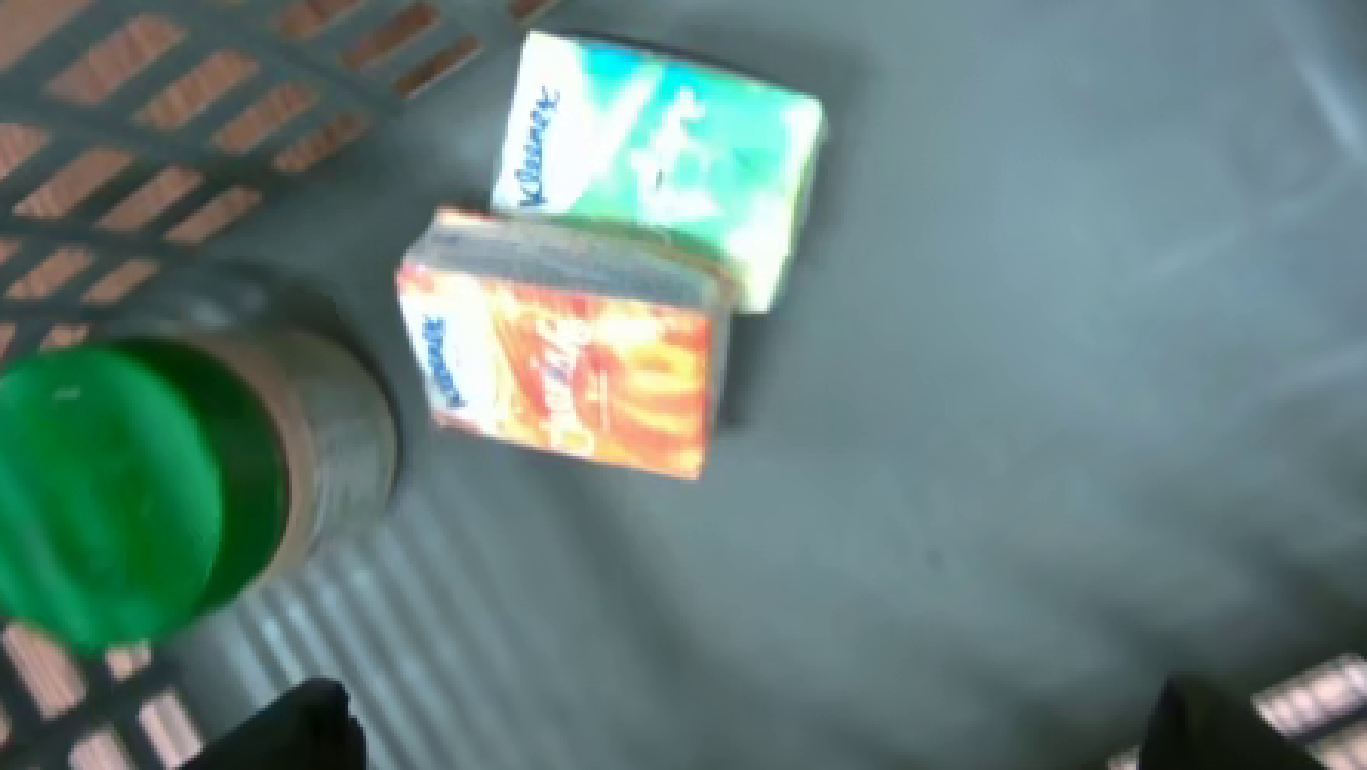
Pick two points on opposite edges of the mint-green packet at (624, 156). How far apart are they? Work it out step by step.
True size ≈ 7.7 cm
Endpoints: (510, 121), (805, 212)
Size in pixels = √((805 − 510)² + (212 − 121)²) = 309 px
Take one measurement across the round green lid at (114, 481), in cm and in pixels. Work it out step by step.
True size ≈ 6.2 cm
Endpoints: (81, 345), (153, 635)
Size in pixels = √((153 − 81)² + (635 − 345)²) = 299 px
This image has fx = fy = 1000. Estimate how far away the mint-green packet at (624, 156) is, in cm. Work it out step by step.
Distance from the camera = focal length × true size ÷ size in pixels = 1000 × 7.7 ÷ 309 = 24.9 cm
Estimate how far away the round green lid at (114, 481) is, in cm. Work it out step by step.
Distance from the camera = focal length × true size ÷ size in pixels = 1000 × 6.2 ÷ 299 = 20.7 cm
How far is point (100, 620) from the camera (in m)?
0.212
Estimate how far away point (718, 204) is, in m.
0.240
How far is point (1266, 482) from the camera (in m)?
0.245
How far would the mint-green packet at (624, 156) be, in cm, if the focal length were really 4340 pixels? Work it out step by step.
Distance from the camera = focal length × true size ÷ size in pixels = 4340 × 7.7 ÷ 309 = 108.1 cm
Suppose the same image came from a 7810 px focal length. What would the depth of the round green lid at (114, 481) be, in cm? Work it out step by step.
Distance from the camera = focal length × true size ÷ size in pixels = 7810 × 6.2 ÷ 299 = 161.9 cm
